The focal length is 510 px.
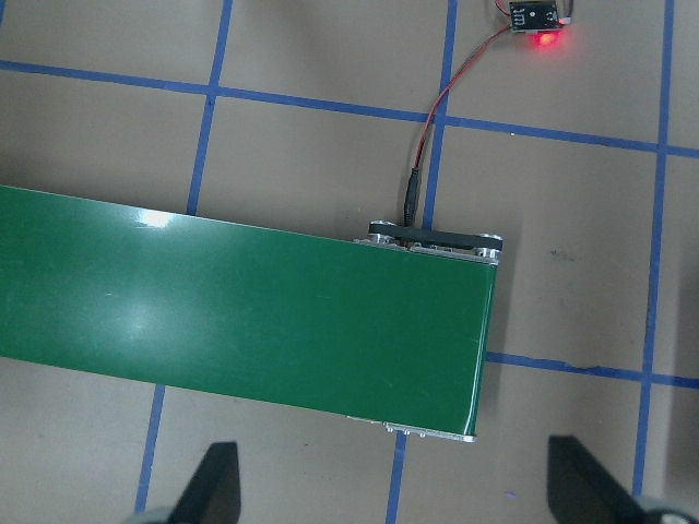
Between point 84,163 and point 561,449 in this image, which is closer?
point 561,449

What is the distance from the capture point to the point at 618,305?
50.9 cm

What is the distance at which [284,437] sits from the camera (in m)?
0.50

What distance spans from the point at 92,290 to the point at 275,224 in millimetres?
178

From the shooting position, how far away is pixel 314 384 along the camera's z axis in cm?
43.0

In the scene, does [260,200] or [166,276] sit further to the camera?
[260,200]

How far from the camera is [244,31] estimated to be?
53.0 cm

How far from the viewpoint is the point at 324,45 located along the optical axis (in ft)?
1.74

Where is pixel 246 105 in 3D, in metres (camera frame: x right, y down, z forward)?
(-0.112, -0.162, 0.523)

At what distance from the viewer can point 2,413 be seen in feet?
1.63

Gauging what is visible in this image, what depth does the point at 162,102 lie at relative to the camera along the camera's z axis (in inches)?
20.59

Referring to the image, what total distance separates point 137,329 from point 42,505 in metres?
0.22

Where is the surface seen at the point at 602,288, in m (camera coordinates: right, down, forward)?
(0.251, 0.028, 0.510)

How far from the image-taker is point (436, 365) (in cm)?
43.0

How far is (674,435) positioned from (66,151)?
0.68m

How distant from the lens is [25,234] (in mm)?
442

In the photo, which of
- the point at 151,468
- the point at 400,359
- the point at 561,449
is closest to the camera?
the point at 561,449

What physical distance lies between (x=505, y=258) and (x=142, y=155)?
0.39 m

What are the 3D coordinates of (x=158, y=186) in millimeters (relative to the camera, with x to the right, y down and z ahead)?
(-199, -77, 516)

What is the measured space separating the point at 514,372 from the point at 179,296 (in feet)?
1.08

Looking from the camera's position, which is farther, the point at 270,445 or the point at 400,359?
the point at 270,445

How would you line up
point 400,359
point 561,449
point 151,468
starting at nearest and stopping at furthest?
point 561,449 < point 400,359 < point 151,468

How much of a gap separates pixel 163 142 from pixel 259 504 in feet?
1.23
